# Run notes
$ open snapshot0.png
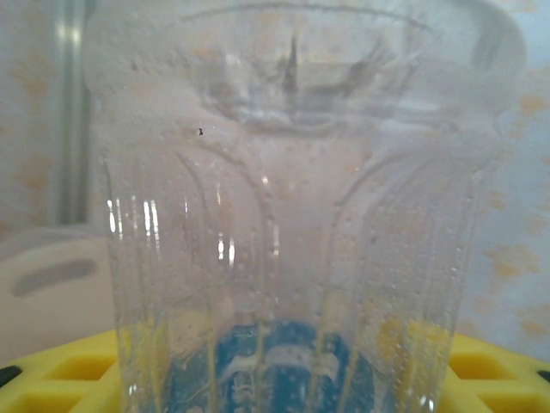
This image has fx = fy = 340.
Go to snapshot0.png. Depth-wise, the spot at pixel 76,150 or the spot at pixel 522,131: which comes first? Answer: The spot at pixel 522,131.
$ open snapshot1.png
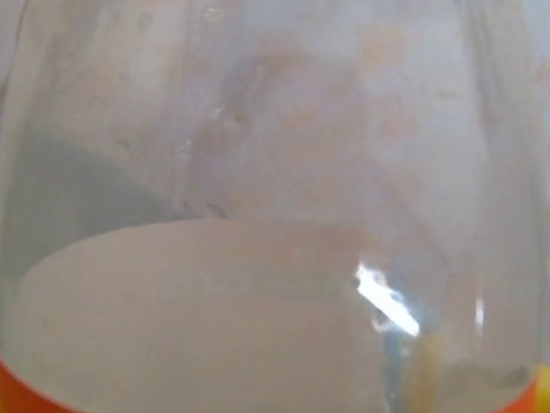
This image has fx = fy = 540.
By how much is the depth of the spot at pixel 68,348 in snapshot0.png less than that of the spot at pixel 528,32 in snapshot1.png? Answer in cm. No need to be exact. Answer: 40 cm.
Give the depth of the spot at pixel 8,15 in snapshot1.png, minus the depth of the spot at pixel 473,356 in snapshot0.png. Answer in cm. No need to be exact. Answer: 17 cm.
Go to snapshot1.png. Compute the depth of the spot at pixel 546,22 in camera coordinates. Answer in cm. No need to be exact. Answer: Approx. 46 cm.
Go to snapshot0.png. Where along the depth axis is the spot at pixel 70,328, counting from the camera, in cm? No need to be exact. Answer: Approx. 42 cm.
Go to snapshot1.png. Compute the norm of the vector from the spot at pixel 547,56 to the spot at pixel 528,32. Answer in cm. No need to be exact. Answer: Approx. 3 cm.
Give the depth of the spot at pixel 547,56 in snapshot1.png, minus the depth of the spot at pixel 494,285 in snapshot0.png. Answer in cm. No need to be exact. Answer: 7 cm.
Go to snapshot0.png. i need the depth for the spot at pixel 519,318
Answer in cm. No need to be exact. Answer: Approx. 43 cm.
